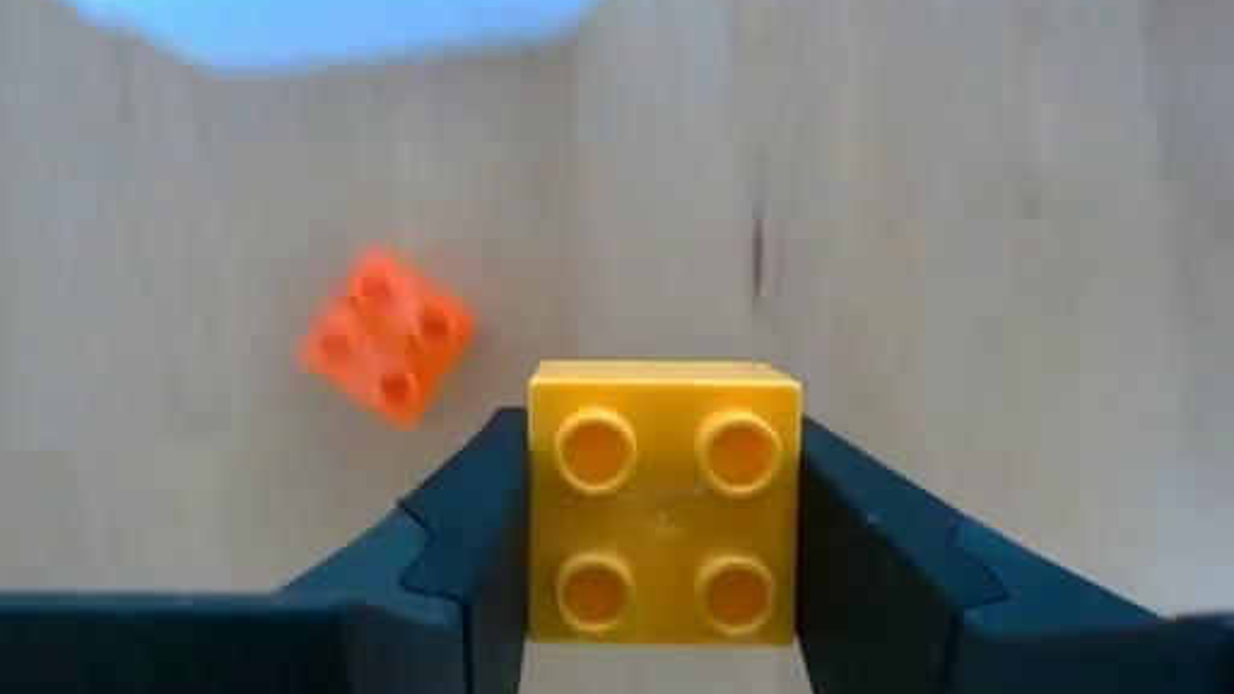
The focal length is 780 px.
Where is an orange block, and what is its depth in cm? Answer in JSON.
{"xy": [389, 338], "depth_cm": 18.6}
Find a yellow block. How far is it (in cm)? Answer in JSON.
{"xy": [666, 439], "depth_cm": 9.1}
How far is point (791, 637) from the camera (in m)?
0.092
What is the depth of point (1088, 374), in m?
0.242
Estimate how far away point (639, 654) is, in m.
0.210
